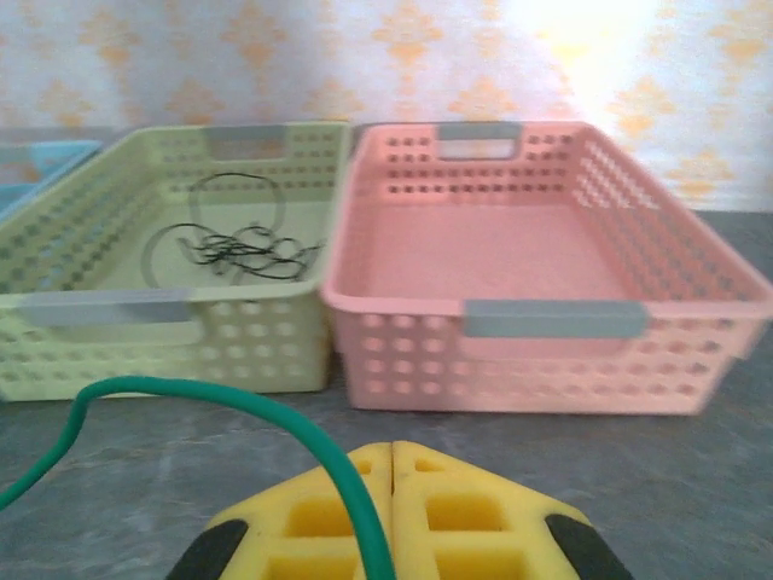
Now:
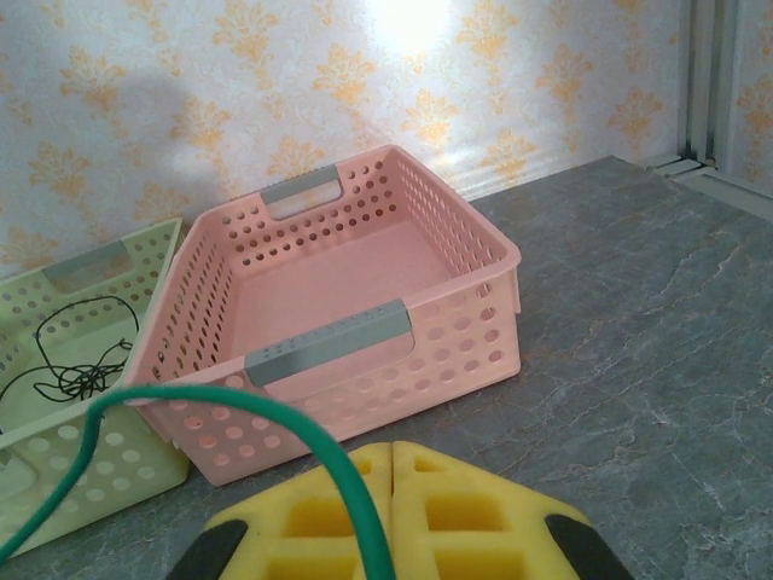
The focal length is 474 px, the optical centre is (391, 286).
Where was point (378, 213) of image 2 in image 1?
[541, 187]
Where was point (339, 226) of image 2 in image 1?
[497, 187]
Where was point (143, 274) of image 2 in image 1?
[291, 166]
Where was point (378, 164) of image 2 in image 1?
[566, 139]
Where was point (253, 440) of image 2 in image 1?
[414, 380]
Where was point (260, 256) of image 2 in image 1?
[408, 189]
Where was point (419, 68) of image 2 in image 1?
[654, 51]
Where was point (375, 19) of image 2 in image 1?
out of view
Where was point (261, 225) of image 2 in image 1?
[422, 158]
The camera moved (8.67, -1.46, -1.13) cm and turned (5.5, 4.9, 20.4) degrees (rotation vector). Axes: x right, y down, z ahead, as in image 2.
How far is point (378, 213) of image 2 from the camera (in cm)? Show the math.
In image 1: (541, 187)
Lens distortion: small
With the camera's turn undone = (541, 187) rotated by (-5.5, -4.9, -20.4) degrees = (462, 197)
Disparity in x = 462 - 378 = 84 px
Pixels from centre = 462 - 391 = 71 px
Depth = (focal length * move right - pixels from centre * move ahead) / disparity = (474 * 8.67 - 71 * (-1.13)) / 84 = (4109.58 - (-80.23)) / 84 = 4189.81 / 84 = 49.9 cm
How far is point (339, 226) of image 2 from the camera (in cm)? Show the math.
In image 1: (497, 187)
Lens distortion: small
With the camera's turn undone = (497, 187) rotated by (-5.5, -4.9, -20.4) degrees = (423, 211)
Disparity in x = 423 - 339 = 84 px
Pixels from centre = 423 - 391 = 32 px
Depth = (focal length * move right - pixels from centre * move ahead) / disparity = (474 * 8.67 - 32 * (-1.13)) / 84 = (4109.58 - (-36.16)) / 84 = 4145.74 / 84 = 49.4 cm
